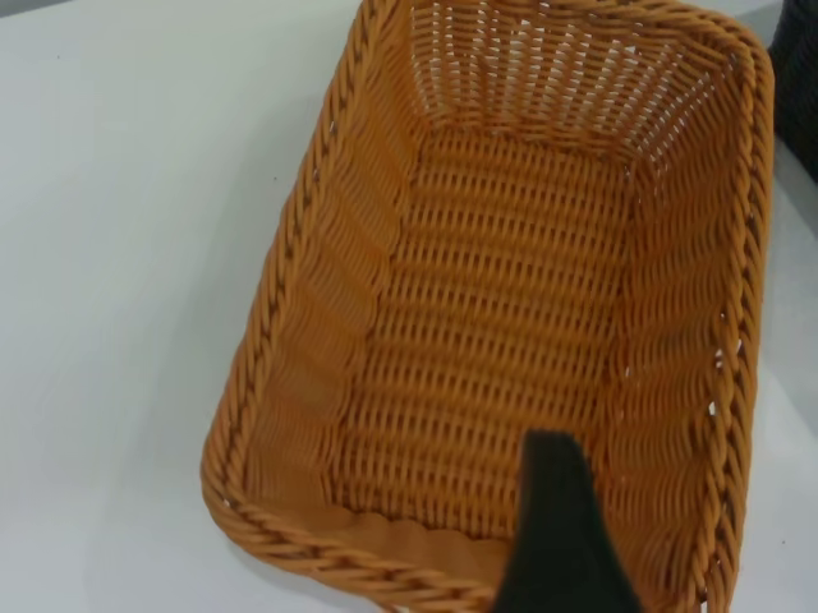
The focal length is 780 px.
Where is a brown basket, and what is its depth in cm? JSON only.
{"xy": [511, 307], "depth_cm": 45.7}
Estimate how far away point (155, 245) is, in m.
0.475
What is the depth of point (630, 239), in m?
0.475
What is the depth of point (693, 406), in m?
0.351
